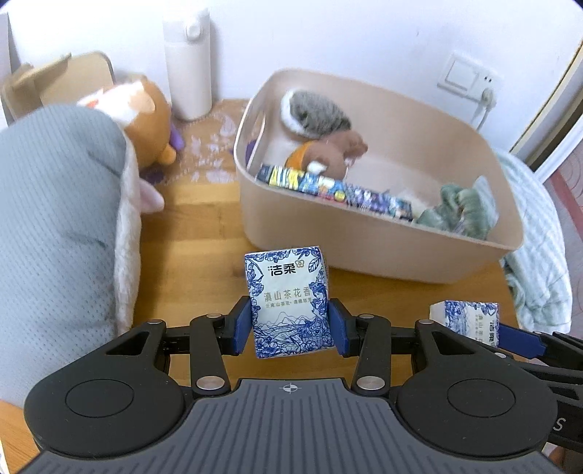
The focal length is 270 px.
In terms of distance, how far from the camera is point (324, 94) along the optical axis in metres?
0.301

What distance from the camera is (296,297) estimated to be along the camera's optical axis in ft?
0.453

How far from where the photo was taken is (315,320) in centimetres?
13.6

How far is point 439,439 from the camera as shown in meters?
0.040

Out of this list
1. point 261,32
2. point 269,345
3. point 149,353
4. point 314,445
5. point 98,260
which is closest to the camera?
point 314,445

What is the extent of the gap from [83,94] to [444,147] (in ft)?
1.856

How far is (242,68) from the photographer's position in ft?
1.215

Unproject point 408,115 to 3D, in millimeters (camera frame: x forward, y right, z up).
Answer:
(318, 163, 185)

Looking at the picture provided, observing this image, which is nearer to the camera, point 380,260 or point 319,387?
point 319,387

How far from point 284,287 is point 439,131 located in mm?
338

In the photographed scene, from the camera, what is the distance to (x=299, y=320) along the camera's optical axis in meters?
0.136

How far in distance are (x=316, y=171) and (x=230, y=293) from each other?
155 mm

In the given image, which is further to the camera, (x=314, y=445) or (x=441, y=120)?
(x=441, y=120)

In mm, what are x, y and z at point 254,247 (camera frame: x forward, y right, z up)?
(293, -38, 3)

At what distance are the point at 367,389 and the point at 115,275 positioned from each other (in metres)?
0.200

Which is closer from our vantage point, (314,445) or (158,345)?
(314,445)

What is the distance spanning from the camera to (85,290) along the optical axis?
15.6 cm

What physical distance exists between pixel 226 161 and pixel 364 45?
31.4cm

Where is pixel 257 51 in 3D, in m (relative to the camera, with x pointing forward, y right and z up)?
(0.348, -0.052, 0.313)

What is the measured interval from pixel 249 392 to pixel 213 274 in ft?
0.735

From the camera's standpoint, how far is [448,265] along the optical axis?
0.783 ft

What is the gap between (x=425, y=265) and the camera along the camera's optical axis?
0.244 metres

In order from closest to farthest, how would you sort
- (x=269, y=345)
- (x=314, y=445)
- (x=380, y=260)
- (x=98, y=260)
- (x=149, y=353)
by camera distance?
1. (x=314, y=445)
2. (x=149, y=353)
3. (x=269, y=345)
4. (x=98, y=260)
5. (x=380, y=260)
